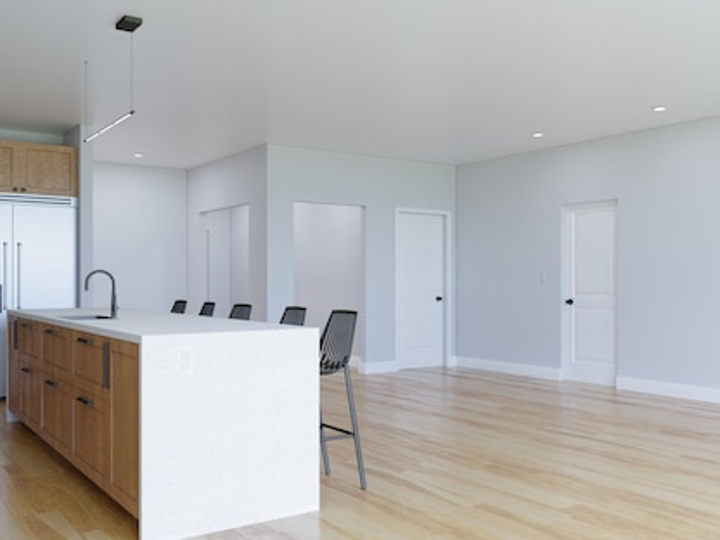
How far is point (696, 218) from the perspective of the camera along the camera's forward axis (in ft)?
21.4

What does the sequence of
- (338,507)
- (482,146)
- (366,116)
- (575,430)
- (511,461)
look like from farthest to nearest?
(482,146), (366,116), (575,430), (511,461), (338,507)

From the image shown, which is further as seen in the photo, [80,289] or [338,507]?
[80,289]

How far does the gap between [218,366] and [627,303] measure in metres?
5.15

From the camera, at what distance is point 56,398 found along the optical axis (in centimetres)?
437

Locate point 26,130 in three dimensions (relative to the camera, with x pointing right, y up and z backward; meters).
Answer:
(-3.25, 1.36, -7.44)

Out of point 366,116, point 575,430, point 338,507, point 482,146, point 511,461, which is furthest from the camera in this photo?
point 482,146

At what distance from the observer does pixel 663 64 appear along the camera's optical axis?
4.88m

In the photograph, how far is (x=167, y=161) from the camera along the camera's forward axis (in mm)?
9548

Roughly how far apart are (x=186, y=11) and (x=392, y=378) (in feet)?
16.5

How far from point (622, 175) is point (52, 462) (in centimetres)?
565

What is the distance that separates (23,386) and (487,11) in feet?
13.1

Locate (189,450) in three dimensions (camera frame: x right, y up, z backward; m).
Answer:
(-0.71, -0.76, -3.12)

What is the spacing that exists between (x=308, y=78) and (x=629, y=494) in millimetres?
3595

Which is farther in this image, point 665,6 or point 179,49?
point 179,49

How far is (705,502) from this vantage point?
350 cm

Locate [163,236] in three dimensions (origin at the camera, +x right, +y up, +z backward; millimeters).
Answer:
(-2627, 452, -10065)

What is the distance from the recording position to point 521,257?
837 cm

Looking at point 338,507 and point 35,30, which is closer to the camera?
point 338,507

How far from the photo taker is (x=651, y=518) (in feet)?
10.8

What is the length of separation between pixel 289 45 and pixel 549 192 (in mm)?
4237

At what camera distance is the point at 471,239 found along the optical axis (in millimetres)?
9115

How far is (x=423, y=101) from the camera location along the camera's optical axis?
604cm
